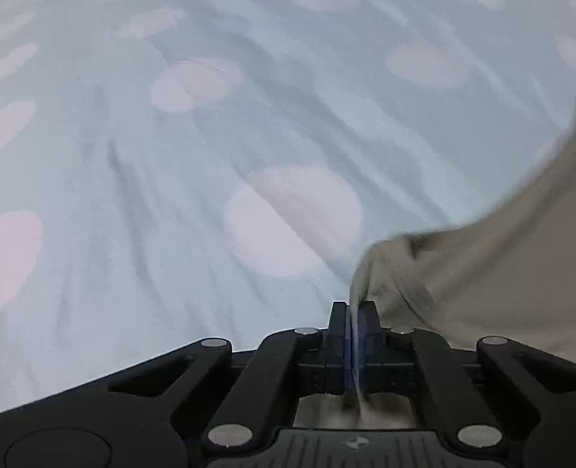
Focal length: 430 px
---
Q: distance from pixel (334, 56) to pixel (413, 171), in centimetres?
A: 13.3cm.
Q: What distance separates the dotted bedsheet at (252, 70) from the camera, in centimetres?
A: 29.3cm.
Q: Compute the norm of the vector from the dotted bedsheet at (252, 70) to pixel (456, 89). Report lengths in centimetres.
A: 14.8cm.
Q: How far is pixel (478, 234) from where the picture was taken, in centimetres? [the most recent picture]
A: 18.2cm.
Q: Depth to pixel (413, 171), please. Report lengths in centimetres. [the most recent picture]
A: 22.0cm.
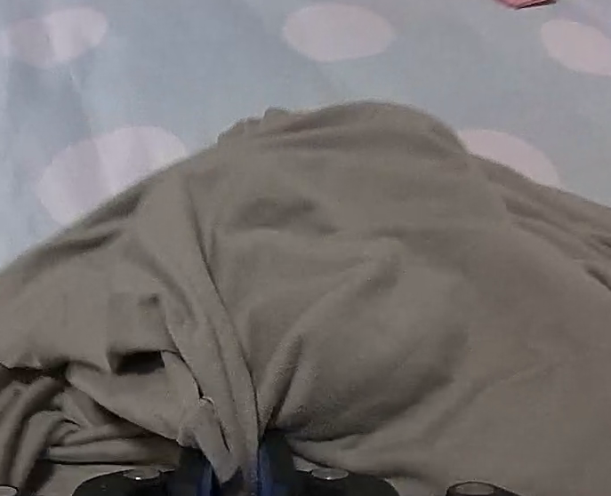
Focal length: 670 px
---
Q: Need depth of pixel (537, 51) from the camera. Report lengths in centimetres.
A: 41.1cm.
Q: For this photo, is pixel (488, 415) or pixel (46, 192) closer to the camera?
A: Pixel (488, 415).
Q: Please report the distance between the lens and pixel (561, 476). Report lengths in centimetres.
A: 14.3cm.
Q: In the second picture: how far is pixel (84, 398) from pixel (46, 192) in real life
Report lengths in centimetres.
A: 13.5cm.
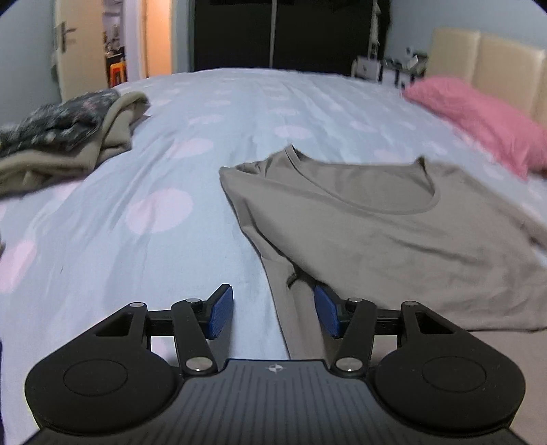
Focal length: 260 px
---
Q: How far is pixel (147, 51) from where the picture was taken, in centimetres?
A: 242.4cm.
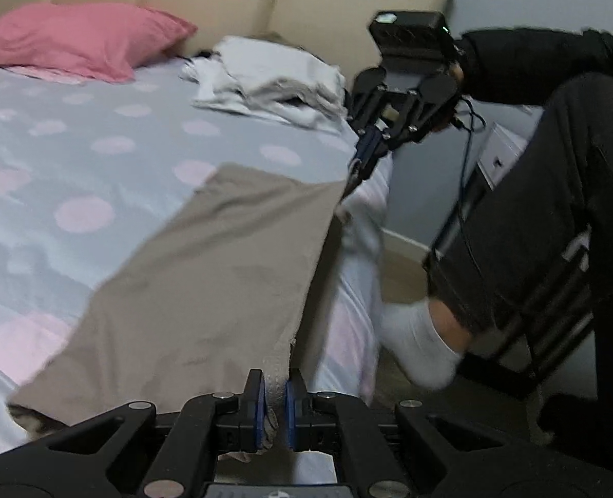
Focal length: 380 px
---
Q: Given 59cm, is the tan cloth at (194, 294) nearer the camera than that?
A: Yes.
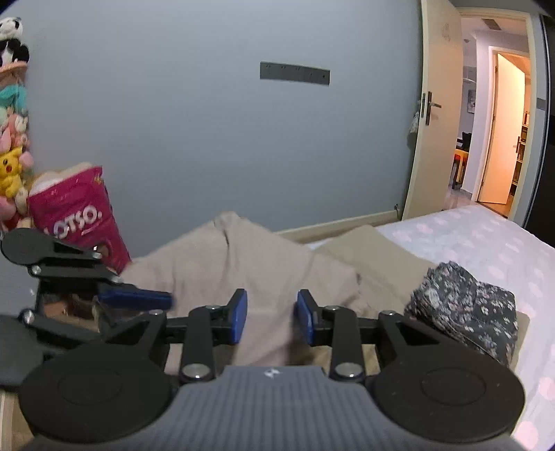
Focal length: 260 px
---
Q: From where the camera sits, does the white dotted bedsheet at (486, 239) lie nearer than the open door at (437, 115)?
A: Yes.
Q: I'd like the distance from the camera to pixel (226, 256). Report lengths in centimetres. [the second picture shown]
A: 18.5cm.
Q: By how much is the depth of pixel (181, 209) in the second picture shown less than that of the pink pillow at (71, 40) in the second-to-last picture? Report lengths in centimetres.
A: 53.7cm.
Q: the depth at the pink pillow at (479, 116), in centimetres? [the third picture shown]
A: 57.8cm.
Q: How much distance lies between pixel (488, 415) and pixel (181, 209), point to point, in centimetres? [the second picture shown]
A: 10.6cm.
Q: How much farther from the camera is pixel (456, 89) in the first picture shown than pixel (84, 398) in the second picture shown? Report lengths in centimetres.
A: 9.2cm.
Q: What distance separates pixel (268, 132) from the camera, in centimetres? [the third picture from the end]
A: 41.6cm.
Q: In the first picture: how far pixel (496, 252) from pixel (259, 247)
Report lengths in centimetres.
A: 11.0cm.
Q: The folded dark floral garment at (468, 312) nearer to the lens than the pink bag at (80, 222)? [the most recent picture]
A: Yes.
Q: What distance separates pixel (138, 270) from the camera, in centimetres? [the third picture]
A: 17.9cm.
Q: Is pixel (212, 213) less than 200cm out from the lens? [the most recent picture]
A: Yes.
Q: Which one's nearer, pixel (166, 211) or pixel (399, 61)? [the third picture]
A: Pixel (166, 211).
